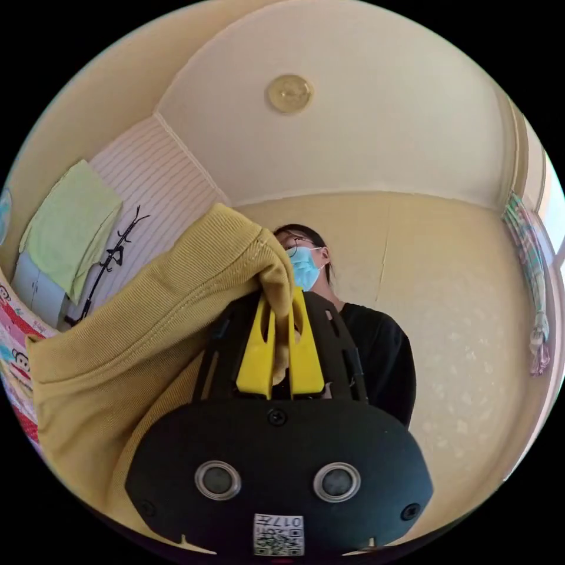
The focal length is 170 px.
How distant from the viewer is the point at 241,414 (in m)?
0.046

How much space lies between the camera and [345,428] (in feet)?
0.137

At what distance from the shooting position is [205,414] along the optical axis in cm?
4.5

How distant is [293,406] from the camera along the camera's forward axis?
0.049 m

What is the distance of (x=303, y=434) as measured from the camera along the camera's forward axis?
0.135 feet

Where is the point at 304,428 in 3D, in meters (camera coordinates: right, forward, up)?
(0.006, 0.043, -0.046)

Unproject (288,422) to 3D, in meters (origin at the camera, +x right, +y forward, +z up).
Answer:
(0.001, 0.045, -0.044)

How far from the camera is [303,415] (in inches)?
1.84

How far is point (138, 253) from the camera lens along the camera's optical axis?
1393mm

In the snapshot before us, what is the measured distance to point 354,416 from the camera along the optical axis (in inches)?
1.77

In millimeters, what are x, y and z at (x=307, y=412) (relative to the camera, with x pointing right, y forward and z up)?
(7, 48, -42)

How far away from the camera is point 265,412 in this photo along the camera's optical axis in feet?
0.155
